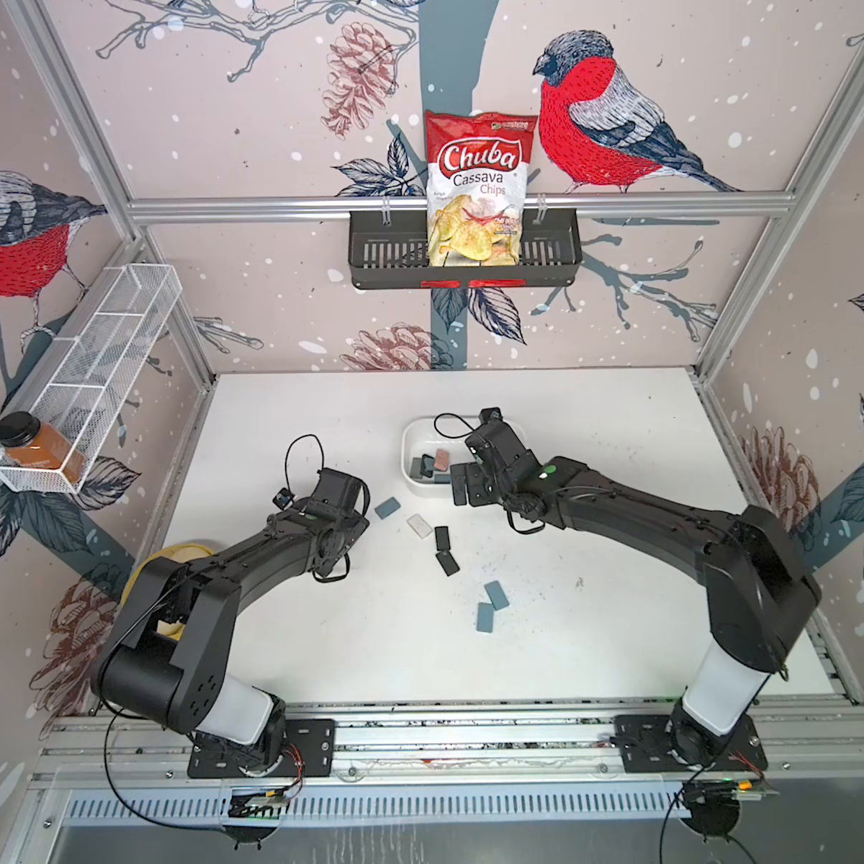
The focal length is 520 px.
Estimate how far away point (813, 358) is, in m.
0.93
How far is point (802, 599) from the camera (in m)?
0.49
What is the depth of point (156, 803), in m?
0.71
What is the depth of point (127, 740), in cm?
77.9
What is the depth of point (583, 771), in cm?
73.2
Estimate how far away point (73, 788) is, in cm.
72.3
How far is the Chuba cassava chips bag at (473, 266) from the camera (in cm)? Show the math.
True size ≈ 14.7 cm
Edges: (430, 265), (516, 266)
Size in the image = √((516 - 430)² + (266 - 265)²) = 86 px
Depth = focal length · true size / size in the image = 520 · 14.7 / 86 = 88.9 cm
